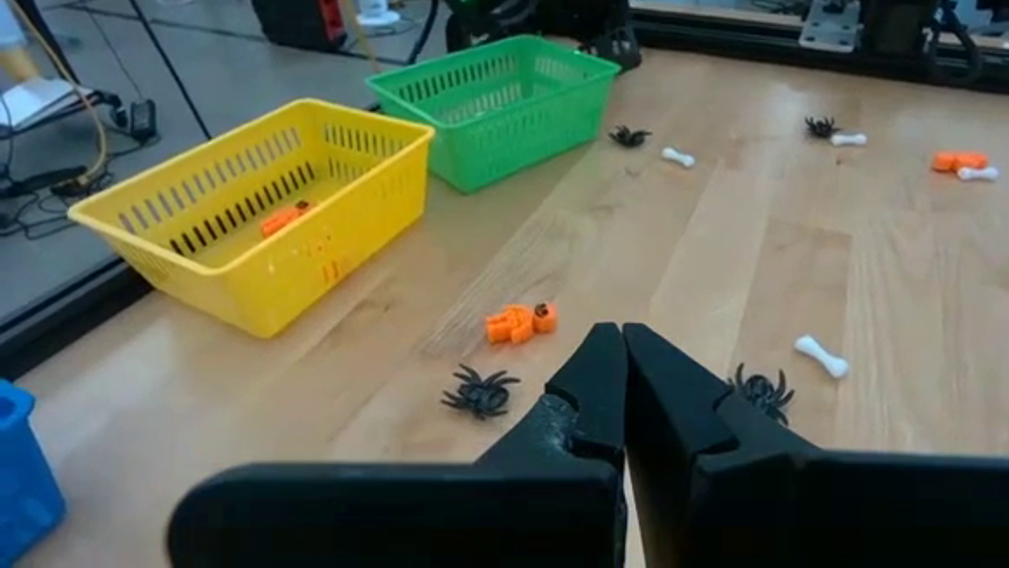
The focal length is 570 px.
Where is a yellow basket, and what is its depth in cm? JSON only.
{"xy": [330, 157], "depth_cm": 37.5}
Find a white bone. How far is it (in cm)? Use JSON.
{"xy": [808, 348], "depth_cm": 26.1}
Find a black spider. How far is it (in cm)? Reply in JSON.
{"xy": [480, 396], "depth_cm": 24.2}
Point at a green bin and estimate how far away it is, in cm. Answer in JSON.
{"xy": [511, 84], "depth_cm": 46.1}
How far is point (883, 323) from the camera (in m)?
0.28
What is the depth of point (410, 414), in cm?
24.0
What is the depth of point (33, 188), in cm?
194.4
